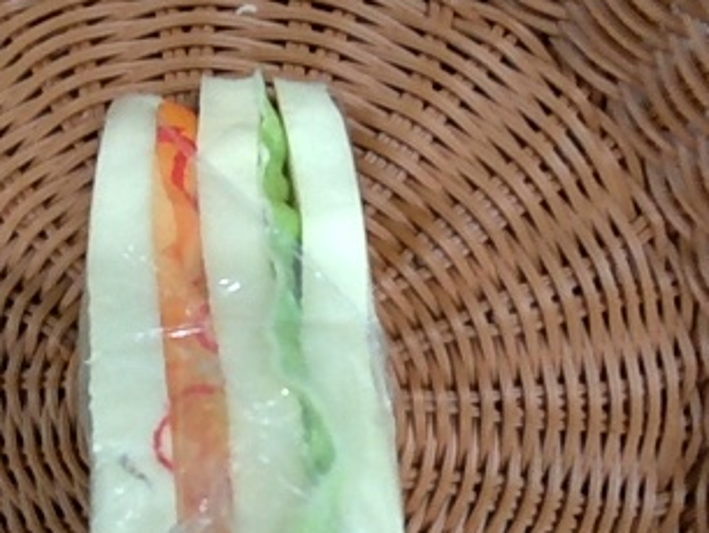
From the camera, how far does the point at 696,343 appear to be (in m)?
0.207

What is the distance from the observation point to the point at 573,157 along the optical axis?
0.207 m

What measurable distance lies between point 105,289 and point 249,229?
0.028m

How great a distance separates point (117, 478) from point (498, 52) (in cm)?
12.5

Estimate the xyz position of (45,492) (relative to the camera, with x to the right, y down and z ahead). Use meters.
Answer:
(-0.078, 0.056, 0.218)

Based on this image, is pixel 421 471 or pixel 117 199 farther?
pixel 421 471

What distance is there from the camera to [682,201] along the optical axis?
0.655 feet

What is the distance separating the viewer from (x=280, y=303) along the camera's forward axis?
15.7 cm

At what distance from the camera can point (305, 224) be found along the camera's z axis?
0.540ft

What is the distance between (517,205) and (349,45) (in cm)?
5.2

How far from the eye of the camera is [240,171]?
16.9 cm

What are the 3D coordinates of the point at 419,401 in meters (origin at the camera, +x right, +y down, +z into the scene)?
(0.015, 0.032, 0.213)

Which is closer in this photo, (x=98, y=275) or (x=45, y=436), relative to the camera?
(x=98, y=275)

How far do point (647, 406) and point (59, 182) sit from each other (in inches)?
5.79

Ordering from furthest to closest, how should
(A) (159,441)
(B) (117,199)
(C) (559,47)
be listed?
(C) (559,47)
(B) (117,199)
(A) (159,441)

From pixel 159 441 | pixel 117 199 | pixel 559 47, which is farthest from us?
pixel 559 47

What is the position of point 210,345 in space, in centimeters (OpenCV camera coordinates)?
(-2.5, 1.4, 15.2)

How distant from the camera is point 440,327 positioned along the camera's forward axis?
213 millimetres

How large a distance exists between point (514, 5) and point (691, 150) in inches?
1.91

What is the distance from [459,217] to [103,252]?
0.279 feet

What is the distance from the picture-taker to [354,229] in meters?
0.166

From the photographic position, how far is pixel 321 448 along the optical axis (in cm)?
14.6

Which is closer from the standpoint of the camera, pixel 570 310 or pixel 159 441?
pixel 159 441
